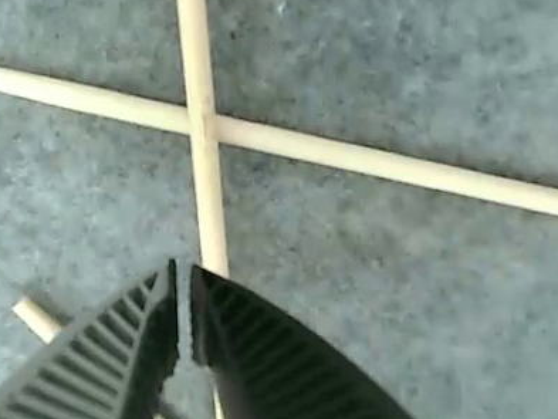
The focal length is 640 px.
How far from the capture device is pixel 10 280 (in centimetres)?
15.1

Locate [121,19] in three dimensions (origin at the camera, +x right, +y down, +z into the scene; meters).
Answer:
(-0.033, -0.040, 0.133)

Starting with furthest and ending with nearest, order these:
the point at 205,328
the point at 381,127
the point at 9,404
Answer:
the point at 381,127 > the point at 205,328 > the point at 9,404

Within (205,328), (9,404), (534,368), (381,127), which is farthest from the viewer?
(534,368)

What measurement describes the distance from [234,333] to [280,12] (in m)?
0.068

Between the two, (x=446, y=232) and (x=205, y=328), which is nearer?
(x=205, y=328)

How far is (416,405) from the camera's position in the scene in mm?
171

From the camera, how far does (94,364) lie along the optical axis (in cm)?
9.8

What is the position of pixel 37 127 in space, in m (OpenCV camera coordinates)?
(-0.054, -0.018, 0.139)

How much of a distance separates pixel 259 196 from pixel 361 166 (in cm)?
2.4

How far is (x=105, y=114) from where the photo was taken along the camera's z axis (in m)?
0.139

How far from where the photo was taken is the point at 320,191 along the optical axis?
0.490ft

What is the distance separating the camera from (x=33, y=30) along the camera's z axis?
0.132m

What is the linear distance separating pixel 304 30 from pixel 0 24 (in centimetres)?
6.5

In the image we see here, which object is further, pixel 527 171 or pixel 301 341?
pixel 527 171

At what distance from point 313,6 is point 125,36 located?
0.040m

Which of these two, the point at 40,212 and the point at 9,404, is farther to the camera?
the point at 40,212

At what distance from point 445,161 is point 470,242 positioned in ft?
0.070

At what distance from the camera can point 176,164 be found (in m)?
0.144

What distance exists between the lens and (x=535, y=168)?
0.151 m

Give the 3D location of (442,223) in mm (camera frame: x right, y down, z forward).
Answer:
(38, 3, 154)

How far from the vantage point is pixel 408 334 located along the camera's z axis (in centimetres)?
16.4
